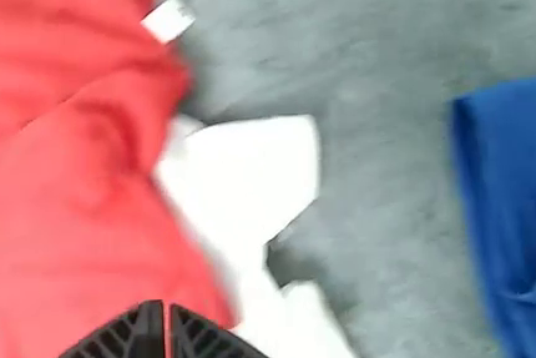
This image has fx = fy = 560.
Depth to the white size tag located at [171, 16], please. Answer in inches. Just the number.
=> 10.0
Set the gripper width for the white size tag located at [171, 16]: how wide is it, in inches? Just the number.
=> 0.6
